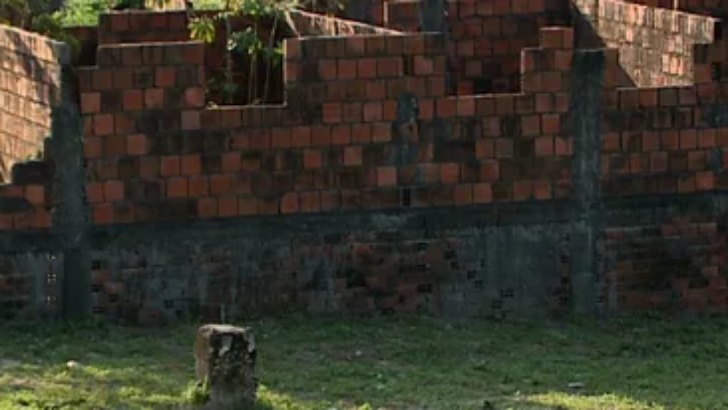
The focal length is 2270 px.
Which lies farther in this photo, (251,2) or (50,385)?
(251,2)

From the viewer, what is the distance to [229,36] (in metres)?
15.4

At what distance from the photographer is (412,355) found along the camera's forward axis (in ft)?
42.4

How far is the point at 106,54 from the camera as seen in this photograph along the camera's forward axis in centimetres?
1333

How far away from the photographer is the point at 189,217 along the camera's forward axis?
1359 cm

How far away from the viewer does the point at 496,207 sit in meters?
14.0

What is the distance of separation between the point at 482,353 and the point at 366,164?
4.85 ft

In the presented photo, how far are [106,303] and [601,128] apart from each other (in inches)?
128

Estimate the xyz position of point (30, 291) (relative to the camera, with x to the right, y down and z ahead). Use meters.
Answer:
(-1.95, 0.51, 13.36)

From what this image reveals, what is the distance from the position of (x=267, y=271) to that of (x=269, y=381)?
1.83m

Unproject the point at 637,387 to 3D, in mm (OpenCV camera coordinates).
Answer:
(1472, 979, 12264)

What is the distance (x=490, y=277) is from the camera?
46.1 feet

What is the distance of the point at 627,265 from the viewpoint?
561 inches

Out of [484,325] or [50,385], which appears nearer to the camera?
[50,385]

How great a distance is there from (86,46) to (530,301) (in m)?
3.96

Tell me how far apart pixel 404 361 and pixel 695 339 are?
6.72 ft

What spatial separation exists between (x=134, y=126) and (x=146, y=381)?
205cm

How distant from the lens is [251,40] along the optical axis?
15.0 metres

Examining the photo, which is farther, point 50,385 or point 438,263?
point 438,263

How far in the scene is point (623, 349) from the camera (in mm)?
13417

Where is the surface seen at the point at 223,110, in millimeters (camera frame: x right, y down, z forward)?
(-837, -564, 13563)
